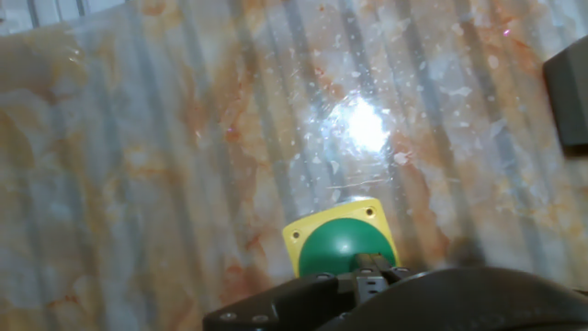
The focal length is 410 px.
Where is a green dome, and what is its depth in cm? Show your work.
Location: (345, 237)
Endpoints: (300, 253), (385, 238)
Span in the image = sqrt((385 - 300)^2 + (253 - 238)^2) = 86 px
Physical span: about 5.4 cm
Depth = focal length * physical span / span in the image = 410 * 5.4 / 86 = 25.7 cm
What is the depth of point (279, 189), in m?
0.352
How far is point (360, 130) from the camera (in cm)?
34.8
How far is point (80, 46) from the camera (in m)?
0.374
